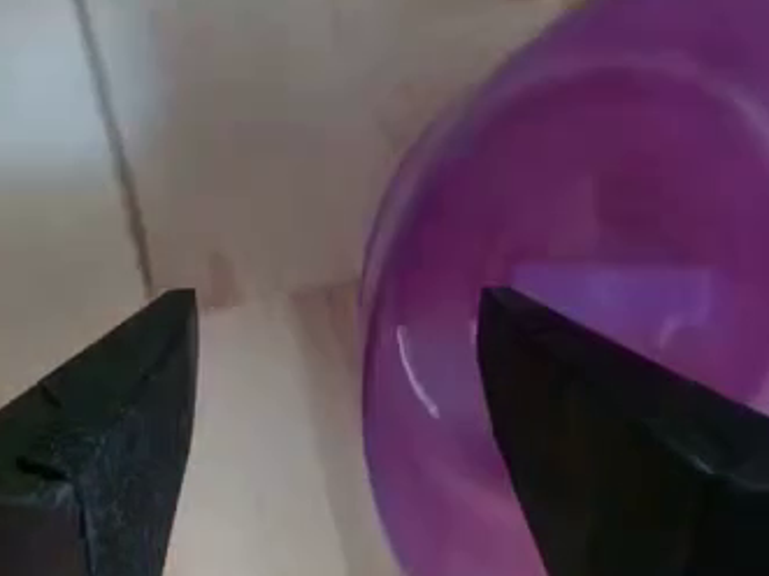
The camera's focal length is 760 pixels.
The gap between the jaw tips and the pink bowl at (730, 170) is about 8 centimeters.
